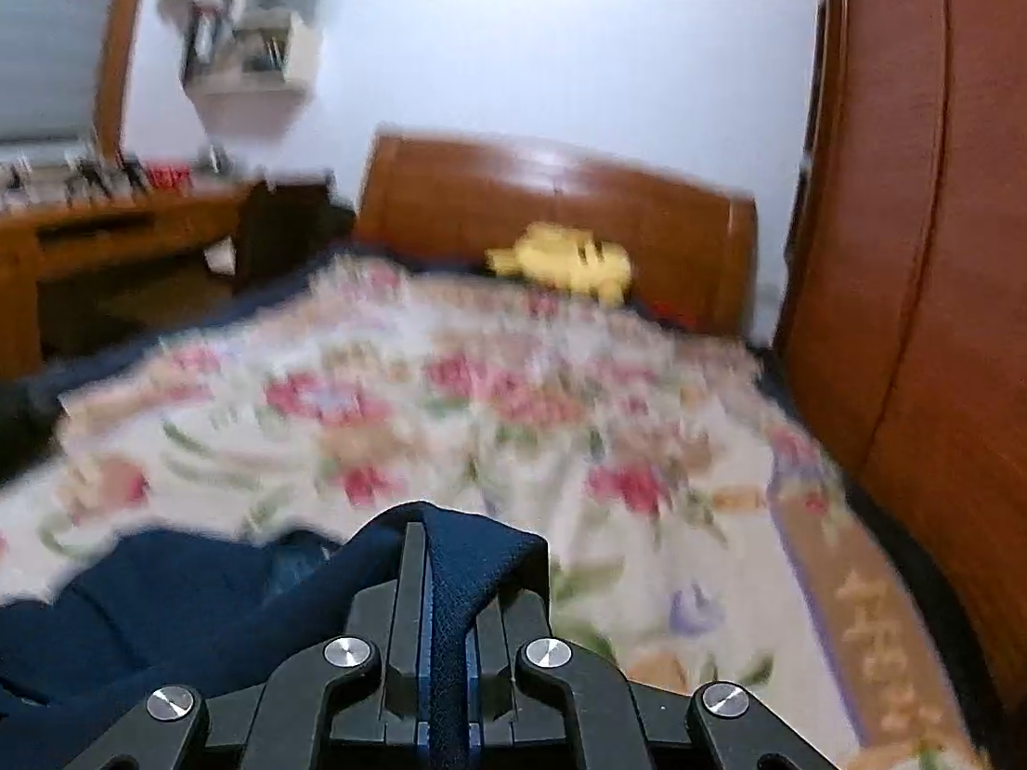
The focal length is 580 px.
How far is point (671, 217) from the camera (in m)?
1.787
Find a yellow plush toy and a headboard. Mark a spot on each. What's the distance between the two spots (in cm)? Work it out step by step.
Yellow plush toy: at (553, 254), depth ~ 184.6 cm
Headboard: at (435, 200), depth ~ 196.9 cm
Offset in the image plane ~ 44.5 cm
Depth offset = 196.9 - 184.6 = 12.3 cm
Straight-line distance = sqrt(offset in the image plane**2 + depth offset**2) = sqrt(44.5**2 + 12.3**2) = 46.2 cm
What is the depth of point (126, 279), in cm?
173.8
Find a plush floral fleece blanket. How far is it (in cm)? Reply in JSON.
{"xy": [708, 548], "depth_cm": 60.6}
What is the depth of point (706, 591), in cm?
53.3
